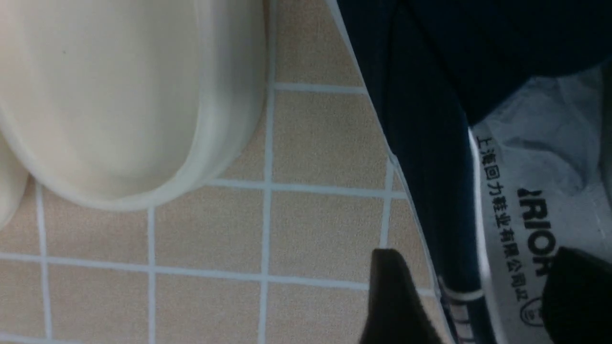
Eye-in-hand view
[request] Work out how far pixel (283, 192) is from the camera's viewpoint.
[reply] About 7.0 inches
[request] distance camera pixel (190, 19)
[reply] About 5.6 inches
[request] I'm checking: pixel (200, 136) further than 4 inches from the camera?
[reply] Yes
[request] How much distance separates the camera from pixel (16, 329)?
[reply] About 7.8 inches
